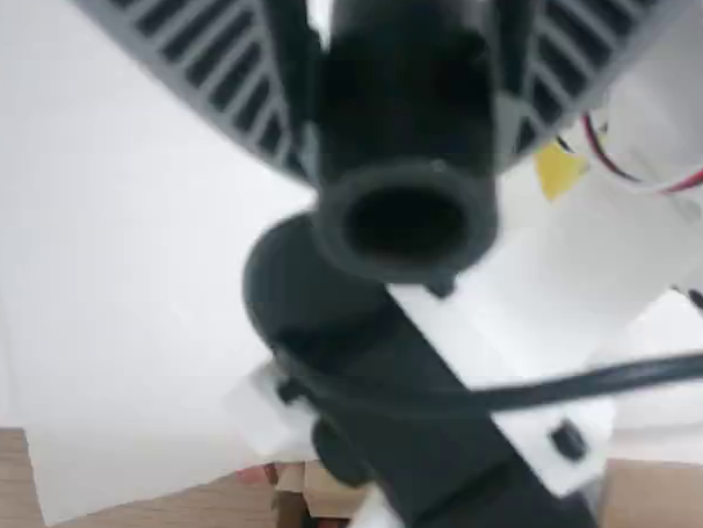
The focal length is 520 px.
sensor-to-pixel x=316, y=510 distance - 297 mm
greater camera distance (pixel x=616, y=443, pixel x=144, y=87) - pixel x=144, y=87
pixel x=231, y=275 distance to camera - 324 mm
sensor-to-pixel x=244, y=340 distance - 317 mm
depth reading for pixel x=256, y=195 - 326 mm
